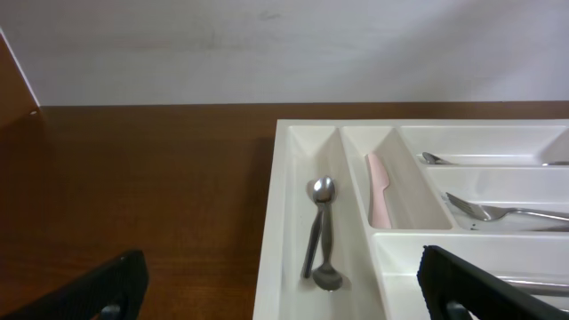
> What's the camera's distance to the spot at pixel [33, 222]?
Around 0.340 meters.
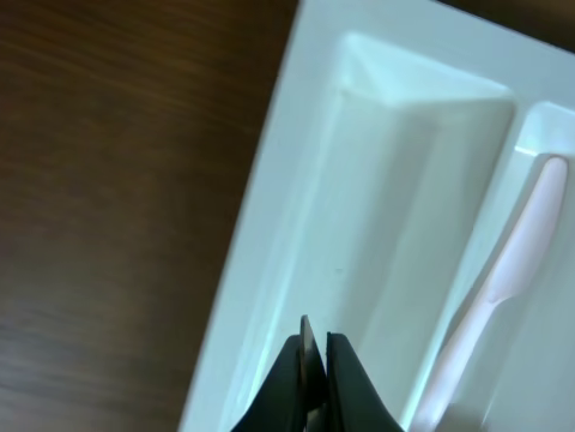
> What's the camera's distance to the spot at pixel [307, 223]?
Around 0.201 meters.
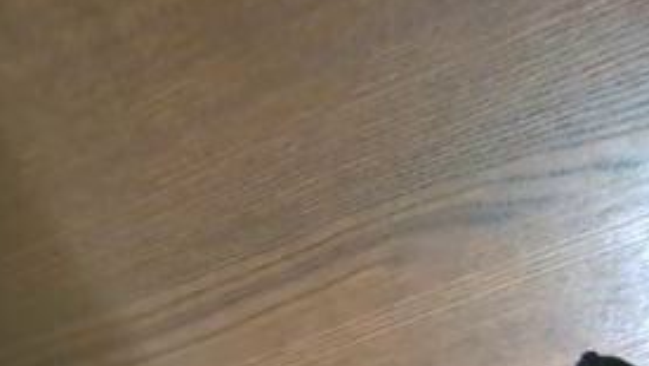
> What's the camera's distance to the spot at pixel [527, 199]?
Around 0.313 meters.
